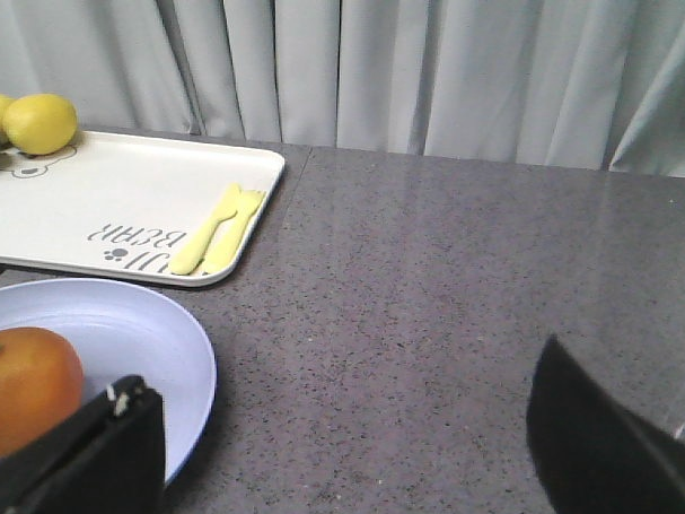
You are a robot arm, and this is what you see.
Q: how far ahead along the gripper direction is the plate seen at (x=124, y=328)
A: Close to 25.7 centimetres.
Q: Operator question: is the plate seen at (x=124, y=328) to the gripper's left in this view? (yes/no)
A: yes
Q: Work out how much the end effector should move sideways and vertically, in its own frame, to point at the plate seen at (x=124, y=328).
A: The gripper should go 15.2 centimetres to the left and 11.6 centimetres down.
